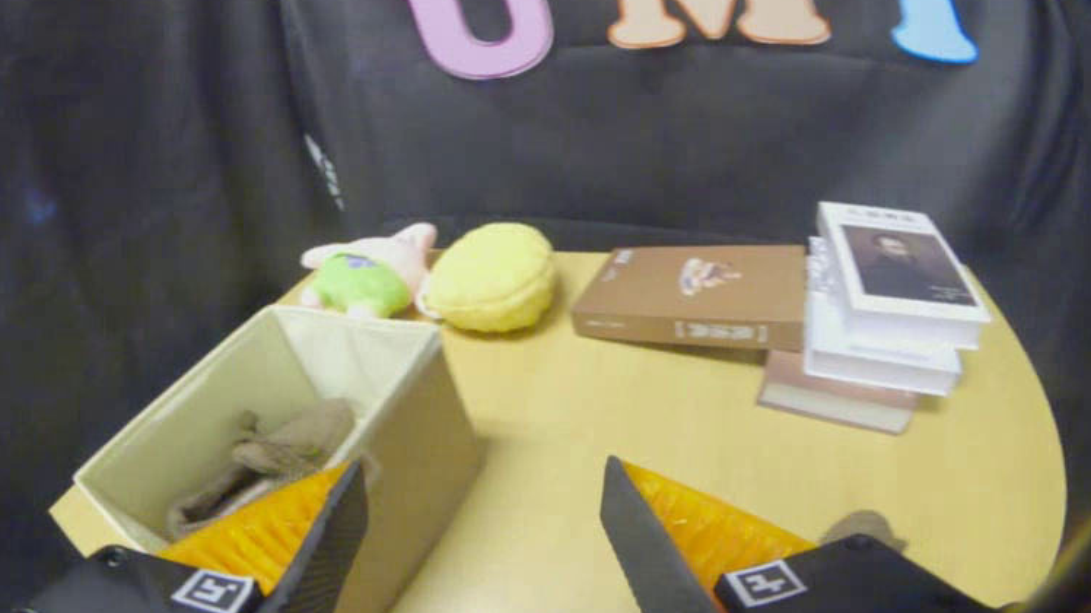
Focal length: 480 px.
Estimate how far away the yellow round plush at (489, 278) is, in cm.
58.9
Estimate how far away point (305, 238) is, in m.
1.02
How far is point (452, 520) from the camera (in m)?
0.38
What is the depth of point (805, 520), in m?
0.29
